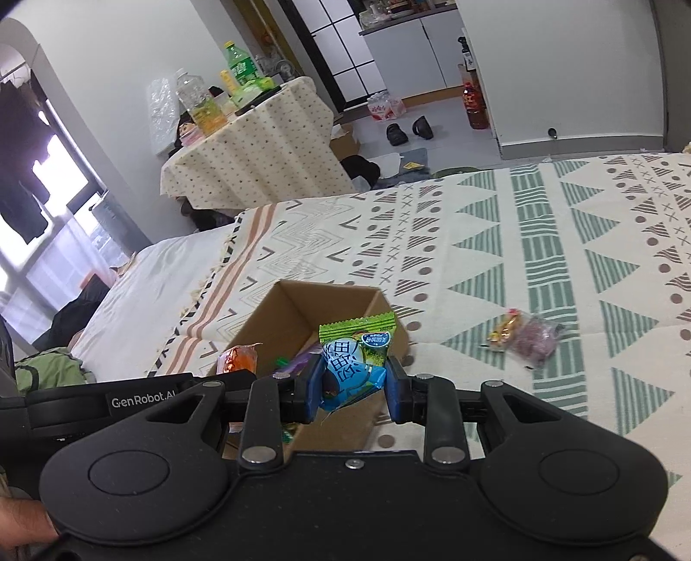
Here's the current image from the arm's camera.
The spot at pixel (286, 263) appears at a camera distance of 24.1 inches.
The difference in camera distance, the spot at pixel (585, 297) minus the spot at pixel (194, 397), is 8.2 inches.
Seen from the camera, the spot at pixel (361, 83) lies at a depth of 108.8 inches.
The estimated depth of the spot at pixel (565, 404) from the camera is 9.0 inches.
